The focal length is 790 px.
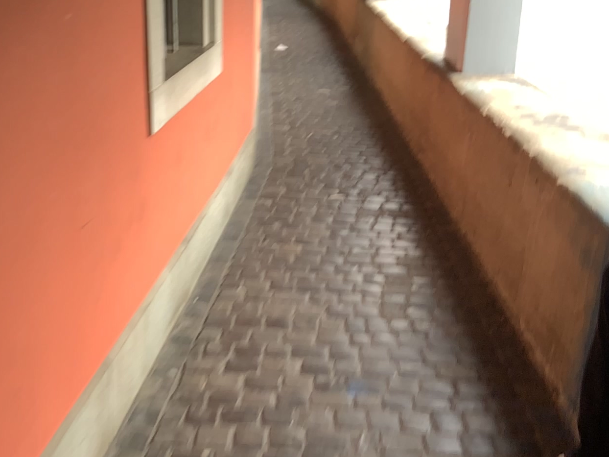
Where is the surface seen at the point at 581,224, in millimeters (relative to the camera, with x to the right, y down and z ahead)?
(769, -12, 2236)

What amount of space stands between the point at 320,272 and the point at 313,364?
2.37 feet

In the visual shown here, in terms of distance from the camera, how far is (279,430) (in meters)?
2.25

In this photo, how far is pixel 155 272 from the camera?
2.57 metres

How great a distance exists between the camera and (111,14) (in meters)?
1.93

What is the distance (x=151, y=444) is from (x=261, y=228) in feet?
5.48

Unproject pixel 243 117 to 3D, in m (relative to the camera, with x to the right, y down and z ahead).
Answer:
(-0.34, -0.61, 4.28)

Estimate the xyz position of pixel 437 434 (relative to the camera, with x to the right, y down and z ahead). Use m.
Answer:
(0.38, 0.58, 2.28)

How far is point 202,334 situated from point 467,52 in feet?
7.02

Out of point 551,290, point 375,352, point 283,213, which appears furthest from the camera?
point 283,213

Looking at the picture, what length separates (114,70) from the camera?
2.00 metres

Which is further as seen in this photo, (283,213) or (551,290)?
(283,213)

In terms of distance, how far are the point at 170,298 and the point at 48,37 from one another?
136 centimetres

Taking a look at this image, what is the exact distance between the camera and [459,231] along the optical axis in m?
3.55

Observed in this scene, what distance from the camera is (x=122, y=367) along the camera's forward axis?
2253mm

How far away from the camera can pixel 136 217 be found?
2321 mm

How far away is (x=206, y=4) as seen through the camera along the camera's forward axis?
10.3ft

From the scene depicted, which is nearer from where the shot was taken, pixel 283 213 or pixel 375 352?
pixel 375 352

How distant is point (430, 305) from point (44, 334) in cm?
169

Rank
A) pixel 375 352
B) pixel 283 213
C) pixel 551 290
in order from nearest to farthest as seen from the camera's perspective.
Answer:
1. pixel 551 290
2. pixel 375 352
3. pixel 283 213

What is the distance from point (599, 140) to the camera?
9.57ft

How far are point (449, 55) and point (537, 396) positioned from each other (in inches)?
83.9
